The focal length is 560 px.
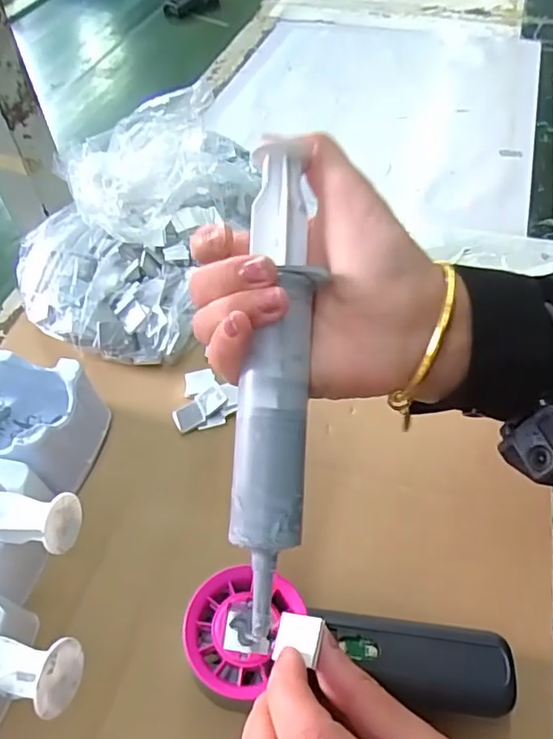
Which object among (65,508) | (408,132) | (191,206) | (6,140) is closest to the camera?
(65,508)

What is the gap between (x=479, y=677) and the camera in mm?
263

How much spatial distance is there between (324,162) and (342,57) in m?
0.594

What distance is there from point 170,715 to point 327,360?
0.670 ft

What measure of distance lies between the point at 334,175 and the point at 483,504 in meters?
0.222

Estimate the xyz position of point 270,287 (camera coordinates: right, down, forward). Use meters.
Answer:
(-0.002, -0.034, 0.235)

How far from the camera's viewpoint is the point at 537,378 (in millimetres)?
267

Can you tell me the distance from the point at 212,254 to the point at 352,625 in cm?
19.7

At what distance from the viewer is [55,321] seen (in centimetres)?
42.6

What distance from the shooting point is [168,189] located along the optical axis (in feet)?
1.313

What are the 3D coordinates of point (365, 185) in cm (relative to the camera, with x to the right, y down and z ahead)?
(4.0, -8.4, 25.8)

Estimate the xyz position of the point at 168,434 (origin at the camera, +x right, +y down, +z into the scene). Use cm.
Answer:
(-7.5, 4.5, 39.0)

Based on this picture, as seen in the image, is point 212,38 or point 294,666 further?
point 212,38

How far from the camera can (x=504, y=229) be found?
0.521 m

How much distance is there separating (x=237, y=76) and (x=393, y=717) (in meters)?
0.747

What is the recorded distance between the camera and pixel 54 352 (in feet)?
1.418

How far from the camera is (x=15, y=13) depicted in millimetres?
971

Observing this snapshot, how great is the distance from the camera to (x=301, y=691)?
211mm

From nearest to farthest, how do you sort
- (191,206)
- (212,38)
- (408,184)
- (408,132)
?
(191,206) → (408,184) → (408,132) → (212,38)

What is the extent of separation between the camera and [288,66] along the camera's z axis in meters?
0.765

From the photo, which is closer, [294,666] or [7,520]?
[294,666]

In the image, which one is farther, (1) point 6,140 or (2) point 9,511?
(1) point 6,140

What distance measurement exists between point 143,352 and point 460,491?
244mm
